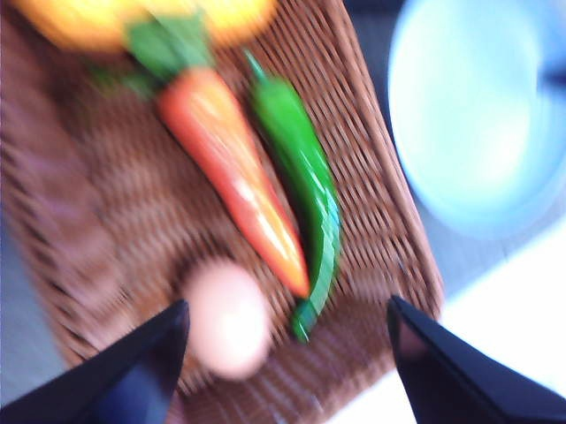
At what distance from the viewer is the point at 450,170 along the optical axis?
36.0cm

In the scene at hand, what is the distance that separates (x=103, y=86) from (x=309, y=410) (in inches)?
8.13

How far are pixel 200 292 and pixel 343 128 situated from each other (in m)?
0.133

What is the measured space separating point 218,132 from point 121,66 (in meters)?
0.065

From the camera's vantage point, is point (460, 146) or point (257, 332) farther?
point (460, 146)

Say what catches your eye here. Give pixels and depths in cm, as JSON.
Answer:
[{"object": "carrot", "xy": [231, 177], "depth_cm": 22.3}, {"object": "green chili pepper", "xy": [301, 185], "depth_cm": 25.1}, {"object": "basket", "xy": [389, 221], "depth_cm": 25.8}, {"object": "egg", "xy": [228, 318], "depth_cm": 20.5}]

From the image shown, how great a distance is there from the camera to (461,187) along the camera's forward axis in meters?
0.364

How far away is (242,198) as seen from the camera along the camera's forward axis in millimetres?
227

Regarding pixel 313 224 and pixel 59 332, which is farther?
pixel 313 224

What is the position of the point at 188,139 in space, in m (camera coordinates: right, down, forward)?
(-0.055, -0.038, 0.211)

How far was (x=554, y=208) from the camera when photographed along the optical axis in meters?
0.430

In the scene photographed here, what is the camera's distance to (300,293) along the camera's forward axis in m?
0.259

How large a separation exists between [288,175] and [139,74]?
101mm

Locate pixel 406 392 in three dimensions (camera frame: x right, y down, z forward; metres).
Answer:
(0.031, 0.050, 0.111)

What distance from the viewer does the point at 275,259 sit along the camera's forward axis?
0.242 m

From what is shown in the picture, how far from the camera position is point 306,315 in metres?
0.261

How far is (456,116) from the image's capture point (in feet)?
1.216
